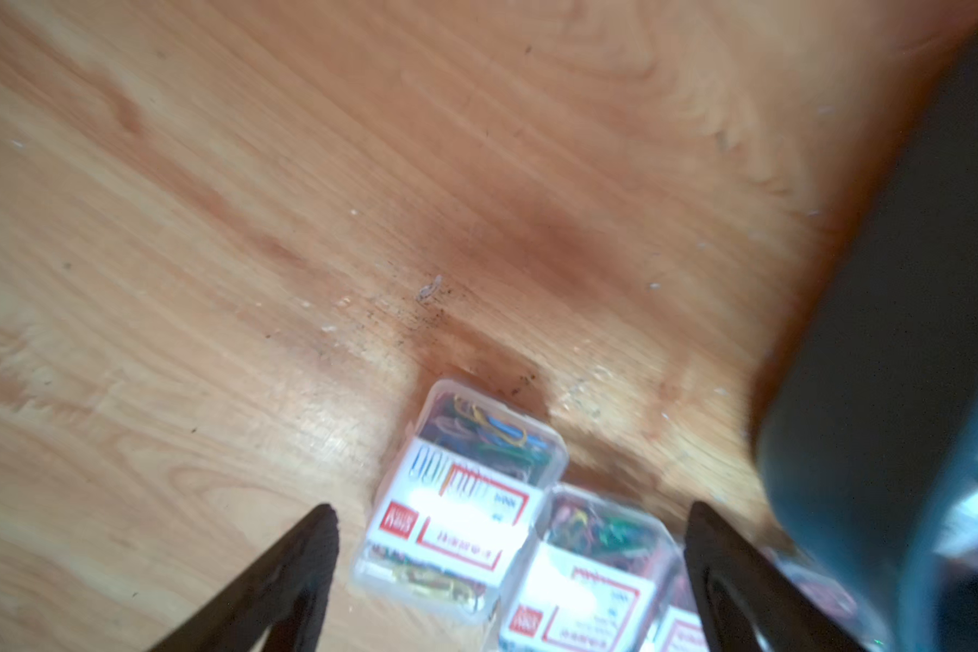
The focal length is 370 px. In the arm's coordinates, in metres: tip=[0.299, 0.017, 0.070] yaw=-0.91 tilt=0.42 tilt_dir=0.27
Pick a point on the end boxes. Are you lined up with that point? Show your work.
End boxes: pixel (463, 497)
Where the gripper would land: (499, 474)
Gap right in the image: about -0.011 m
Gap up in the image: about -0.006 m
Image right, in the arm's axes = (cos(yaw), sin(yaw)) = (cos(-0.91), sin(-0.91)) = (0.614, -0.790)
Image up, in the arm's axes = (-sin(yaw), cos(yaw)) = (0.790, 0.614)
Move = gap right * image right + gap up * image up = -0.011 * (0.614, -0.790) + (-0.006) * (0.790, 0.614) = (-0.011, 0.005) m
Goal = tip + move = (0.299, 0.017) + (-0.011, 0.005) = (0.288, 0.022) m
Distance to move = sqrt((-0.011)^2 + 0.005^2) = 0.012 m
Lined up (within 0.02 m)? 0.012 < 0.02, so yes
